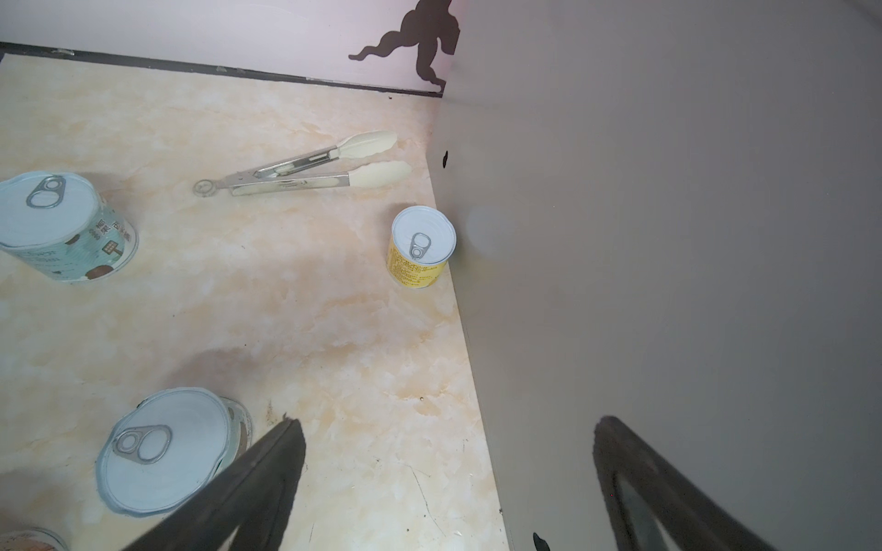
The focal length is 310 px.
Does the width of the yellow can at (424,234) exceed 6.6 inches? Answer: No.
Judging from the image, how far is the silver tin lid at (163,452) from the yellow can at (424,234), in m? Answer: 0.266 meters.
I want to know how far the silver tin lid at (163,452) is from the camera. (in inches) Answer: 8.3 inches.
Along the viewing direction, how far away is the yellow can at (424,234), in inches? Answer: 13.8 inches.
